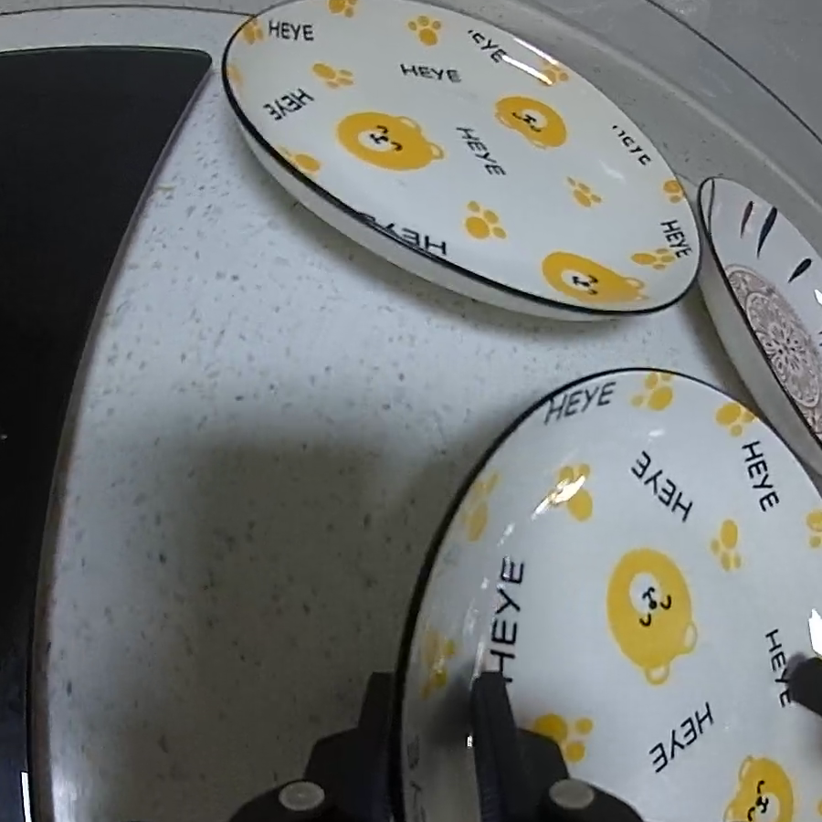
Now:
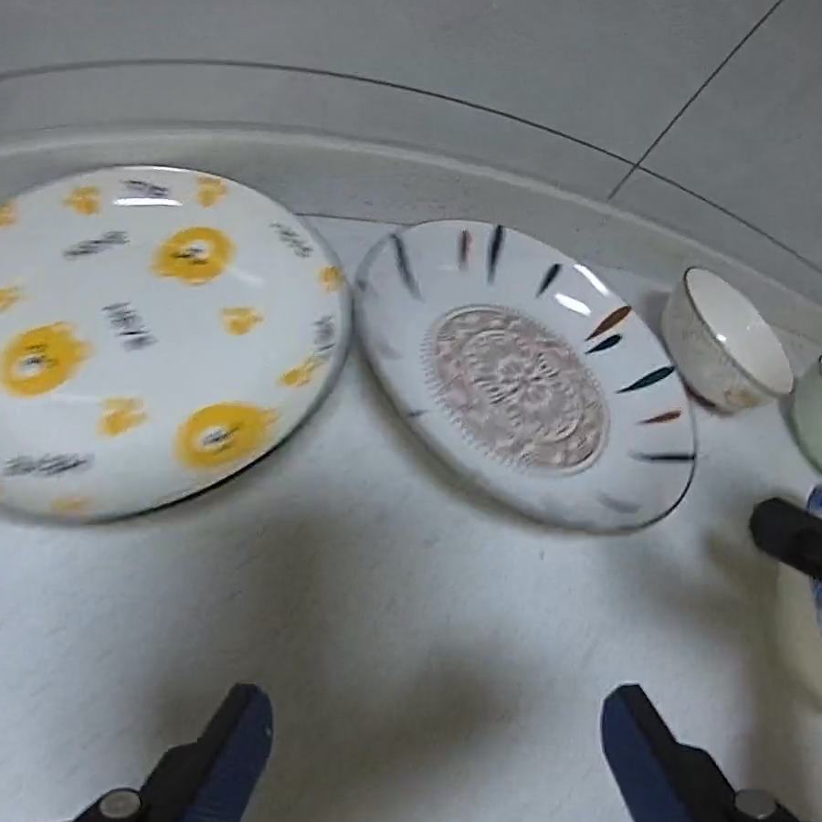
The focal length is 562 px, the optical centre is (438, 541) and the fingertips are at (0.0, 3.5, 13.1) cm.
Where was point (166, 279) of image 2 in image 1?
[509, 129]
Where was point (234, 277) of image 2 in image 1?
[574, 155]
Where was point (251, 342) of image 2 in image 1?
[596, 216]
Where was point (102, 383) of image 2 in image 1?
[457, 186]
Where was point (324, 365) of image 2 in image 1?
[680, 260]
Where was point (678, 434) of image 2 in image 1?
out of view
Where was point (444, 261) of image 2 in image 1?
[732, 219]
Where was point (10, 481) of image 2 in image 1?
[364, 229]
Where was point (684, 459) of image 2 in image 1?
out of view
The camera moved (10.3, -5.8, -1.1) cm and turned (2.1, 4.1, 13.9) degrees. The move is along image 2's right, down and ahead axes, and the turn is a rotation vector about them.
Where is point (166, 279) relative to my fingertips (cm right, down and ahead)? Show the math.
In image 1: (509, 129)
Lens distortion: too large to triangulate
Depth ≈ 22.6 cm
Right of the camera ≈ -13.1 cm
Down from the camera ≈ -12.6 cm
From the fingertips = (right, down, depth) − fingertips = (-13.1, -12.6, 22.6) − (0.0, 3.5, 13.1) = (-13.1, -16.1, 9.5) cm
Between the fingers? no
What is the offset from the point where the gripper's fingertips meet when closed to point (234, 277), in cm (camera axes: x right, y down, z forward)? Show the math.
In image 1: (574, 155)
Lens distortion: too large to triangulate
Depth ≈ 23.8 cm
Right of the camera ≈ -9.9 cm
Down from the camera ≈ -12.8 cm
From the fingertips = (right, down, depth) − fingertips = (-9.9, -12.8, 23.8) − (0.0, 3.5, 13.1) = (-9.9, -16.3, 10.7) cm
Between the fingers? no
